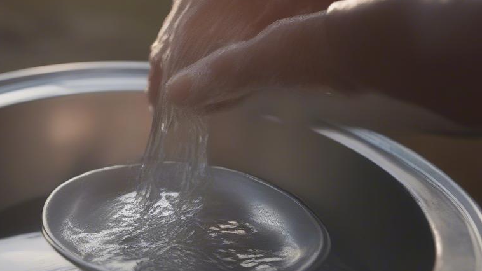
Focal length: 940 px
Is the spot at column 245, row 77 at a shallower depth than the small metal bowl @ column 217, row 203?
Yes
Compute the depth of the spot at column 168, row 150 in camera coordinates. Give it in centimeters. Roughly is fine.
Roughly 51 cm
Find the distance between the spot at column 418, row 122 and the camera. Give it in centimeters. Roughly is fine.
Roughly 38 cm
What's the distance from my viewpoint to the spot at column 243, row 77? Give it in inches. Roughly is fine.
Roughly 17 in
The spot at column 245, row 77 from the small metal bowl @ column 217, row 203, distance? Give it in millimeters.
Roughly 95 mm
